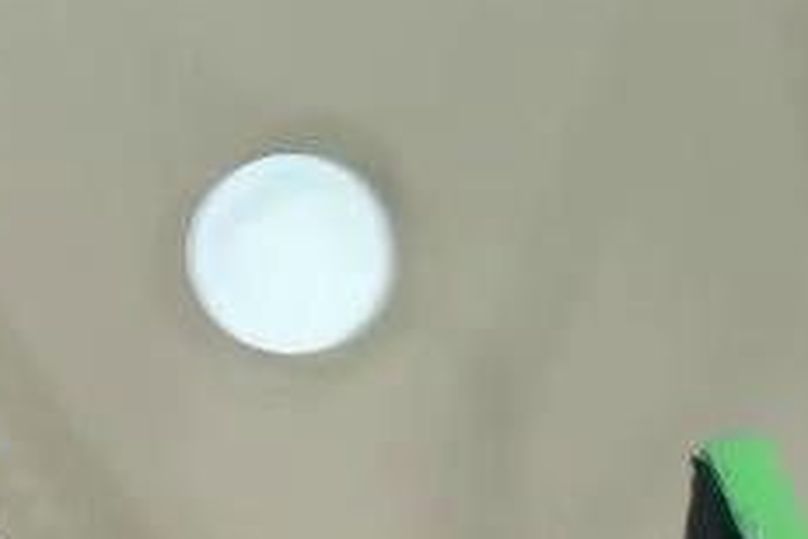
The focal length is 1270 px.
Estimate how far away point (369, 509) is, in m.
0.34
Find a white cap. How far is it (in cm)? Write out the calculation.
Position in the image: (288, 253)
Edges: (187, 255), (397, 255)
Span in pixels = 397 - 187 = 210 px
Real span ~ 5.7 cm
Depth = focal length * real span / span in pixels = 1270 * 5.7 / 210 = 34.5 cm
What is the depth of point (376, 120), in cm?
36.0
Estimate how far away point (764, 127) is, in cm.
36.6
